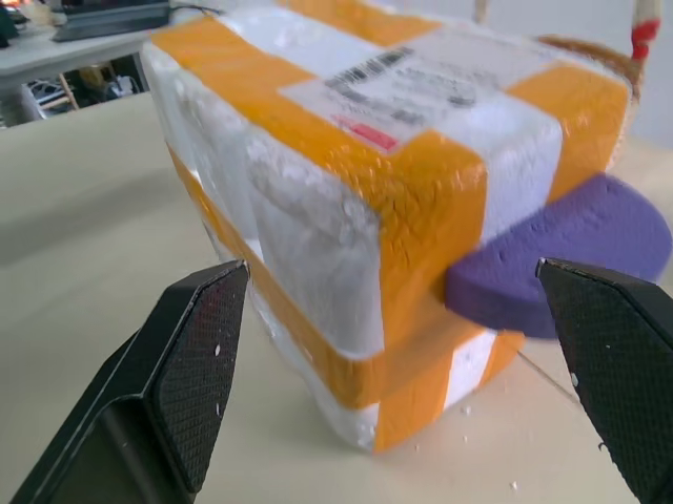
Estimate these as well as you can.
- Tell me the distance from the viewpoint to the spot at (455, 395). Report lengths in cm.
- The depth is 27.1 cm.
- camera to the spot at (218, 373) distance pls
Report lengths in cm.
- 7.9 cm or so.
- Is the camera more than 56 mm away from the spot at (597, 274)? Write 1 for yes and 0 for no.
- 1
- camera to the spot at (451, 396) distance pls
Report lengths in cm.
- Roughly 26.8 cm from the viewpoint.
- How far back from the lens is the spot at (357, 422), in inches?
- The spot at (357, 422) sits about 8.6 in away.
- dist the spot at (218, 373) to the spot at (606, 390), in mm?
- Best guess: 72 mm.
